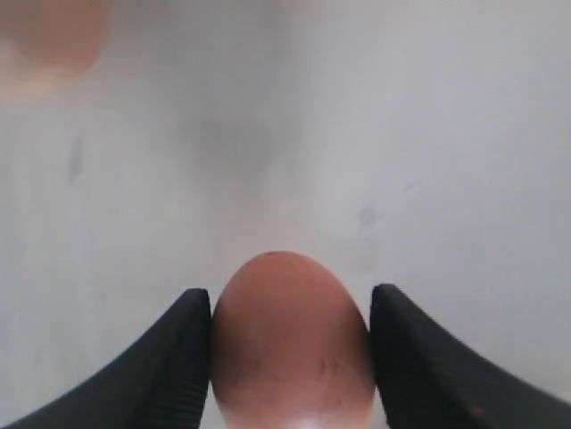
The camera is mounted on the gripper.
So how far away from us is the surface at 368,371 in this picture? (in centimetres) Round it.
10cm

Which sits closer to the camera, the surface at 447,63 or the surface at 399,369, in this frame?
the surface at 399,369

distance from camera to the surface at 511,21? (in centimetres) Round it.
15cm

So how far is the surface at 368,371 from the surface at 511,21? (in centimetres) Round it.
13cm

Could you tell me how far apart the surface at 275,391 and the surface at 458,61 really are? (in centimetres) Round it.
13cm

